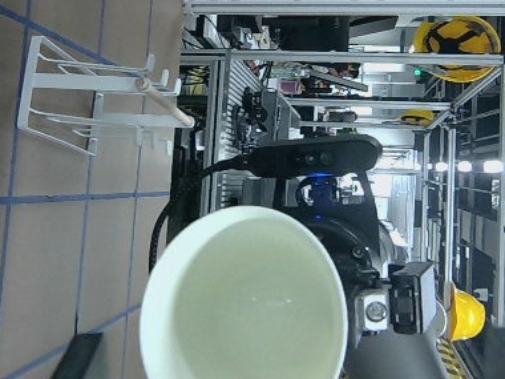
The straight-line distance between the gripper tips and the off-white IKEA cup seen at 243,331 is 12 cm.
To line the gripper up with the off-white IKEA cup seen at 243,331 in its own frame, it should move 1 cm left and 5 cm down.
